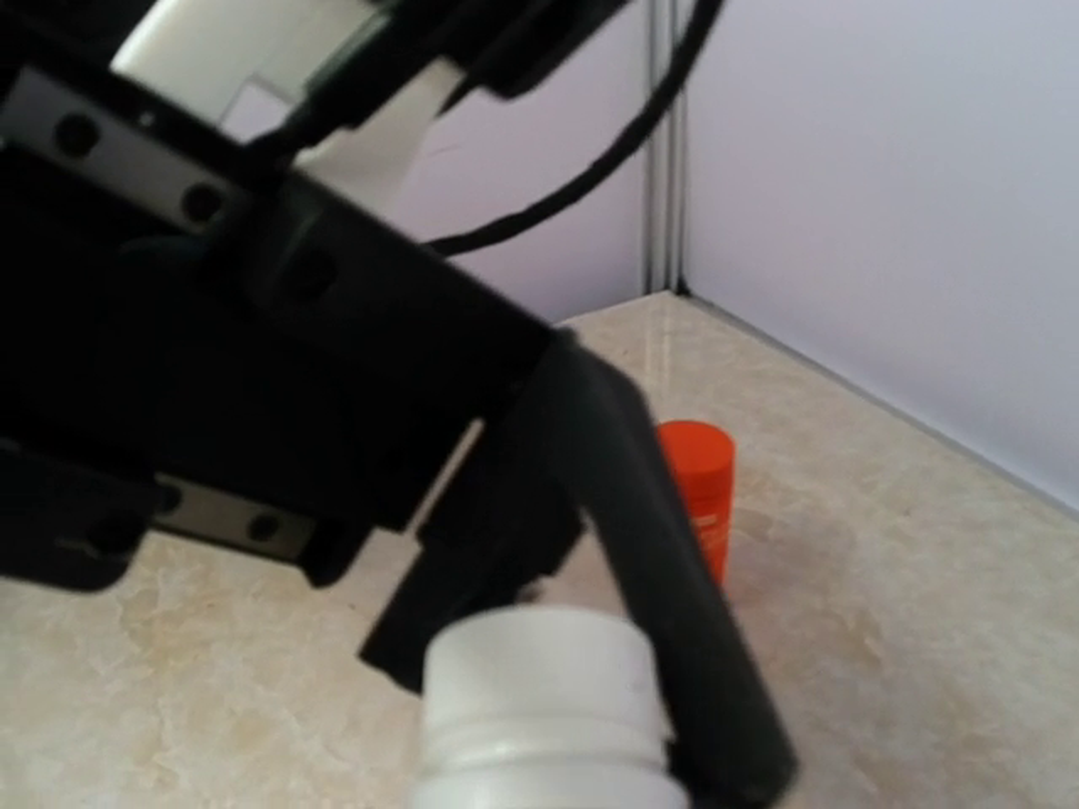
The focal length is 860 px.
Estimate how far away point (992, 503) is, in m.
0.567
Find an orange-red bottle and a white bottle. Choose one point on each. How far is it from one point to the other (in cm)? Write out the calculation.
Orange-red bottle: at (698, 450), depth ≈ 45.6 cm
White bottle: at (542, 695), depth ≈ 8.8 cm
Difference across the image ≈ 8.9 cm
Depth difference = 45.6 - 8.8 = 36.8 cm
Total distance = sqrt(difference across the image^2 + depth difference^2) = sqrt(8.9^2 + 36.8^2) = 37.9 cm
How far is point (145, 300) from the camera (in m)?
0.111
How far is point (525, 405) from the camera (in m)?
0.141
